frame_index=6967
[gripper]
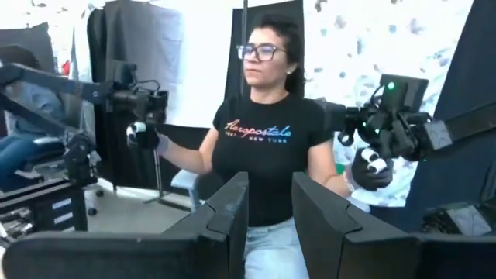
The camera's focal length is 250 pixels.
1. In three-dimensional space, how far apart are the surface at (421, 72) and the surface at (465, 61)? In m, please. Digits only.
0.22
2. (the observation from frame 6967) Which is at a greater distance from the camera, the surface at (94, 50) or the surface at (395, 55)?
surface at (94, 50)
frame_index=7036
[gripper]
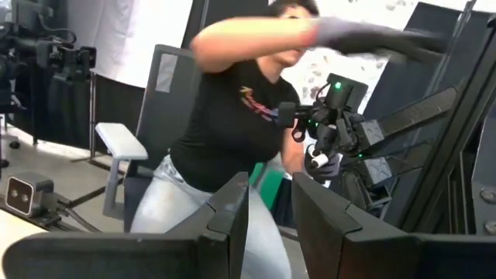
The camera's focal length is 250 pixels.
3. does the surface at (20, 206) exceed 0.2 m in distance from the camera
Yes
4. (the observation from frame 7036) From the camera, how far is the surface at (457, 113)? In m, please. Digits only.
0.18
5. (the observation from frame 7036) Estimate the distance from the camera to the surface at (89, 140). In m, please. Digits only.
2.35
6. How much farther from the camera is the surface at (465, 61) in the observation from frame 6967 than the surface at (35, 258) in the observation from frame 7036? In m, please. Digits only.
1.36
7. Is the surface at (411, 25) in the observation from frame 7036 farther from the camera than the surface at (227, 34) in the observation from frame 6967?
No
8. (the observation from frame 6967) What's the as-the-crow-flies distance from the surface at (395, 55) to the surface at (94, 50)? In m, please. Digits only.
2.47
